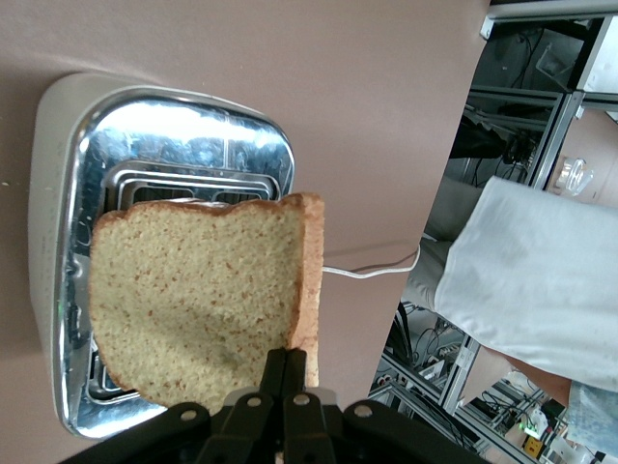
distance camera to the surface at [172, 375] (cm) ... 19
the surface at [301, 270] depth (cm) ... 15
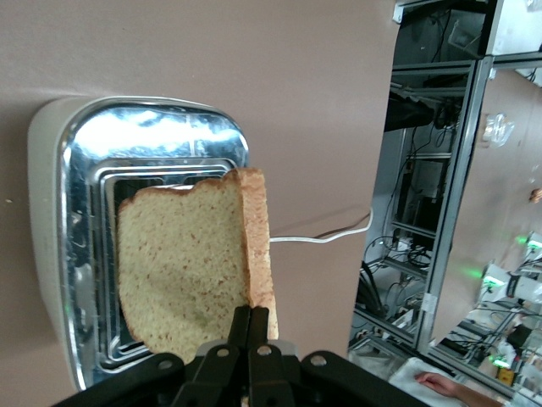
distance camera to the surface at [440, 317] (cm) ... 137
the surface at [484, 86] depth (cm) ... 111
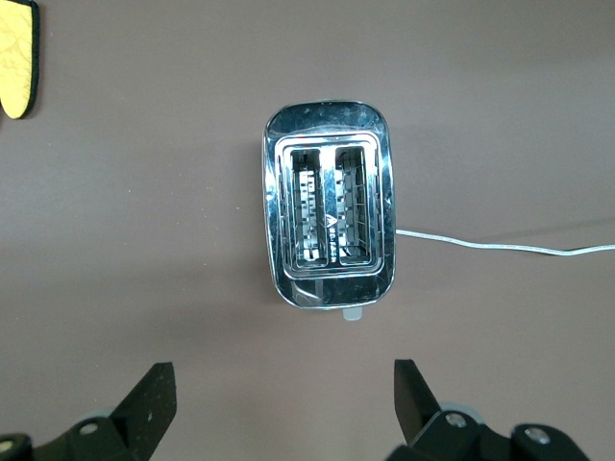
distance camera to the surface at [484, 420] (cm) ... 65
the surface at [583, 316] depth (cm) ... 64
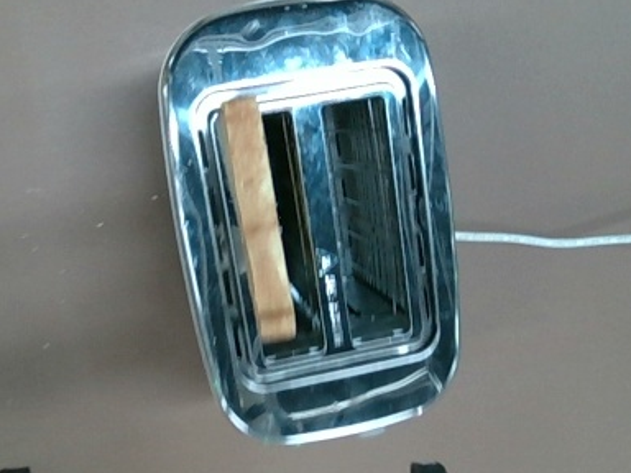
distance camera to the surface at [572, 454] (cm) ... 63
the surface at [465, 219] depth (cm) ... 56
